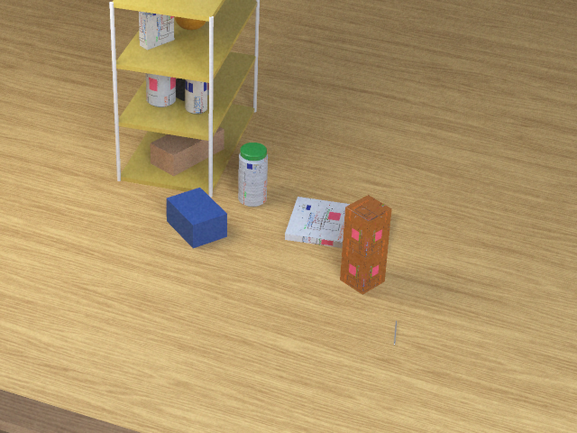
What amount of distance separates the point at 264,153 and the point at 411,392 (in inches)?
28.92

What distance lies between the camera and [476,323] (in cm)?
293.5

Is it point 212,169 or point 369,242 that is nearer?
point 369,242

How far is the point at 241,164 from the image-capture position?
10.511 feet

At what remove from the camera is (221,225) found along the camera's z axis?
10.264 ft

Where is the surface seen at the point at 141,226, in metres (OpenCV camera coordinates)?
(-0.342, 0.024, 3.180)

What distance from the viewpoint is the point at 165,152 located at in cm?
331.7

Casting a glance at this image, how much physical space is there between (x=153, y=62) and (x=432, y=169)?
0.763 meters

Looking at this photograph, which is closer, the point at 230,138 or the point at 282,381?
the point at 282,381

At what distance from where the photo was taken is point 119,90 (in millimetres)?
3690

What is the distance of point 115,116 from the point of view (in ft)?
10.581

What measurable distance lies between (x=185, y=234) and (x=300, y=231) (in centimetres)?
26.7

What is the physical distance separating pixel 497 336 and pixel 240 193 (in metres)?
0.730

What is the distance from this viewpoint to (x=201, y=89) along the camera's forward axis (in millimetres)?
3240

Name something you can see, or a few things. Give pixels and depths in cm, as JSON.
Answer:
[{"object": "box", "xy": [155, 29], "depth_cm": 319.5}]

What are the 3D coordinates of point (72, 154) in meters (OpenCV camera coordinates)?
(-0.542, -0.155, 3.421)

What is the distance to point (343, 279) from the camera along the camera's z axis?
3028 mm

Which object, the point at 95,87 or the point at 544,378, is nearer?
the point at 544,378
